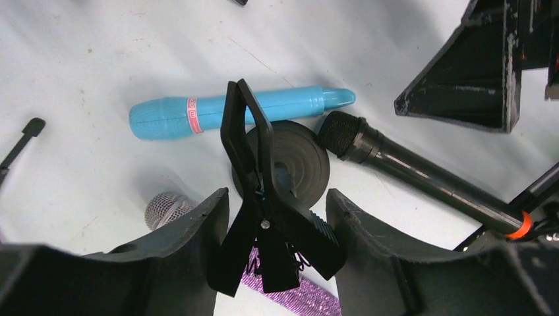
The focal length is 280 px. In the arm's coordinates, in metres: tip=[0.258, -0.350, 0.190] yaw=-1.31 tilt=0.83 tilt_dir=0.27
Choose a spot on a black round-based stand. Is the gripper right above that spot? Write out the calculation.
Black round-based stand: at (301, 157)
Spot straight below the gripper: (278, 194)
Offset right in the picture: about 0.021 m
Offset up in the picture: about 0.014 m
Picture right, in the arm's axes = (cos(yaw), sin(yaw)) = (cos(-1.31), sin(-1.31)) = (0.258, -0.966)
Picture up, in the arm's axes = (-sin(yaw), cos(yaw)) = (0.966, 0.258)
Move = offset right * picture right + offset up * picture up = 0.021 * (0.258, -0.966) + 0.014 * (0.966, 0.258) = (0.019, -0.017) m
New position = tip + move = (0.258, -0.350) + (0.019, -0.017) = (0.277, -0.367) m
Distance to move = sqrt(0.019^2 + (-0.017)^2) = 0.025 m
Lined up (within 0.02 m)? 0.025 >= 0.02, so no
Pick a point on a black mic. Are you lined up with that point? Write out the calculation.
Black mic: at (348, 137)
Spot straight below the gripper: (278, 194)
Offset right in the picture: about 0.066 m
Offset up in the picture: about 0.034 m
Picture right, in the arm's axes = (cos(yaw), sin(yaw)) = (cos(-1.31), sin(-1.31)) = (0.258, -0.966)
Picture up, in the arm's axes = (-sin(yaw), cos(yaw)) = (0.966, 0.258)
Move = offset right * picture right + offset up * picture up = 0.066 * (0.258, -0.966) + 0.034 * (0.966, 0.258) = (0.050, -0.055) m
New position = tip + move = (0.258, -0.350) + (0.050, -0.055) = (0.308, -0.405) m
Distance to move = sqrt(0.050^2 + (-0.055)^2) = 0.074 m
Lined up (within 0.02 m)? 0.074 >= 0.02, so no
